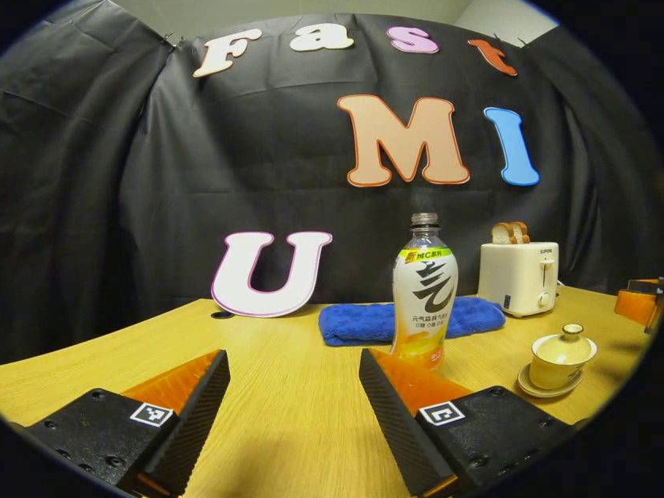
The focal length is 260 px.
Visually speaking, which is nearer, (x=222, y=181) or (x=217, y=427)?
(x=217, y=427)

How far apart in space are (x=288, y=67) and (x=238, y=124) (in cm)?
31.8

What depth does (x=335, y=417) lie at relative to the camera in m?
0.19

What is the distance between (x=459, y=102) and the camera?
2.182ft

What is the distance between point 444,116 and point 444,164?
198 millimetres

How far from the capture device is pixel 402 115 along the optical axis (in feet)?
2.24

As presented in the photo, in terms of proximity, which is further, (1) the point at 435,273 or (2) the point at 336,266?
(2) the point at 336,266

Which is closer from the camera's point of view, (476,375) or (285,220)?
(476,375)

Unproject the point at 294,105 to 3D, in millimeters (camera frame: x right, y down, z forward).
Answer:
(-107, -531, 697)

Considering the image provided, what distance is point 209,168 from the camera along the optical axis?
28.28 inches

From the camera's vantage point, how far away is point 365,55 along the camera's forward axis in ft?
2.19

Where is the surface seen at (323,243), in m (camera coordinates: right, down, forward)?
(-0.025, -0.017, 0.727)

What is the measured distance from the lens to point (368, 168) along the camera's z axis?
706mm

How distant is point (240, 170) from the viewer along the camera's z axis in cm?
73.0

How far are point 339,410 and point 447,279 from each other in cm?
17.6

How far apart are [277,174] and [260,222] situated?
0.584ft

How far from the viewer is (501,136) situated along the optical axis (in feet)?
2.13
